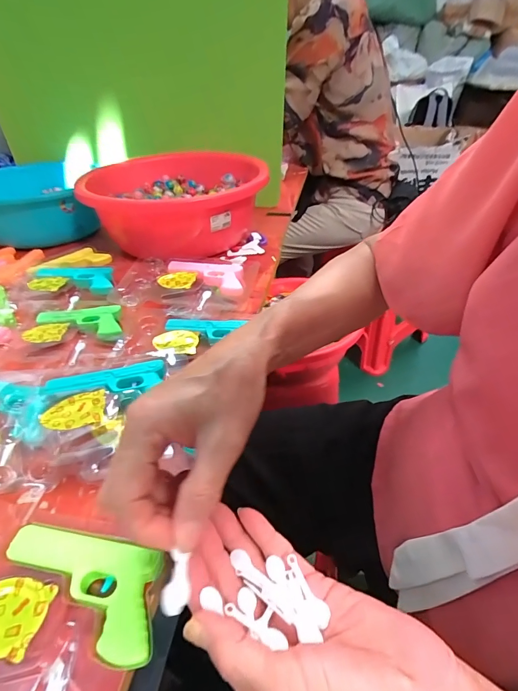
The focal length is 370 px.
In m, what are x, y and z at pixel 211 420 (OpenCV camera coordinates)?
(-0.028, 0.044, 0.212)

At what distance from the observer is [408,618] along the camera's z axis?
187 millimetres

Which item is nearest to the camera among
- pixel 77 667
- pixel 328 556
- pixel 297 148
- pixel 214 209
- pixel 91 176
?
pixel 77 667

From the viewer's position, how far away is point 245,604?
0.212 meters

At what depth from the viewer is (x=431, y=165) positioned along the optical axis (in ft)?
4.568

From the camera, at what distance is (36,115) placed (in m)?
0.753

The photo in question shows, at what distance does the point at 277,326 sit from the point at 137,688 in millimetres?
228

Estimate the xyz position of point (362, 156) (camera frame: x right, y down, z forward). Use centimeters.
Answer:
(28.0, -51.2, 99.0)

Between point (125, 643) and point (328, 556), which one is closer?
point (125, 643)

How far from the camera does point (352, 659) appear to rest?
165 mm

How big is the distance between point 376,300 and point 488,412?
6.75 inches

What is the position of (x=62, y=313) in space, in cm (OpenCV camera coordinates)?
(-25.5, -4.2, 47.4)

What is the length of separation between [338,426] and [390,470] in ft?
0.382

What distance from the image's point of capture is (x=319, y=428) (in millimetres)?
489

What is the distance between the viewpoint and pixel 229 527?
24.5 centimetres

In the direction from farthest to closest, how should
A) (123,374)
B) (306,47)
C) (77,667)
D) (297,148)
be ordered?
1. (297,148)
2. (306,47)
3. (123,374)
4. (77,667)

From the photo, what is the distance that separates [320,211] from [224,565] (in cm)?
101.7

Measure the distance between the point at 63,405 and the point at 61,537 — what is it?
10.7cm

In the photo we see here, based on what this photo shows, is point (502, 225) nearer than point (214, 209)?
Yes

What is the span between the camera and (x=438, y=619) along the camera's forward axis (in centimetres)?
26.9

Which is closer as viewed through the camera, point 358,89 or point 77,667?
point 77,667

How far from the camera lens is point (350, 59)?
2.971ft

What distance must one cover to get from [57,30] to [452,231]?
2.018 feet
